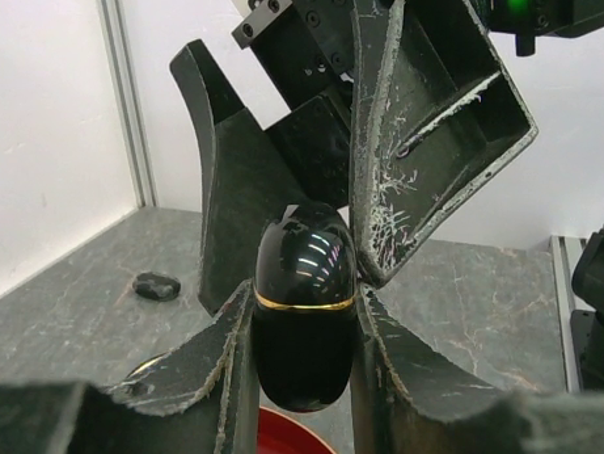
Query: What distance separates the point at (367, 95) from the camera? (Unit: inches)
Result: The point at (367, 95) sits about 5.7 inches away.
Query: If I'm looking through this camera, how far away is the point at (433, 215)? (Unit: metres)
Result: I'd say 0.146 metres.
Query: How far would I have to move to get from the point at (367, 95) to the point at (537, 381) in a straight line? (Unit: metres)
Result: Somewhere around 0.462 metres.
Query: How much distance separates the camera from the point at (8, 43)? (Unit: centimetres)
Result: Approximately 71.0 centimetres.
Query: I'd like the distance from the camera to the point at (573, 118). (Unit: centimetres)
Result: The point at (573, 118) sits about 69.2 centimetres away.
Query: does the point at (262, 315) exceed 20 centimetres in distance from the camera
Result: No
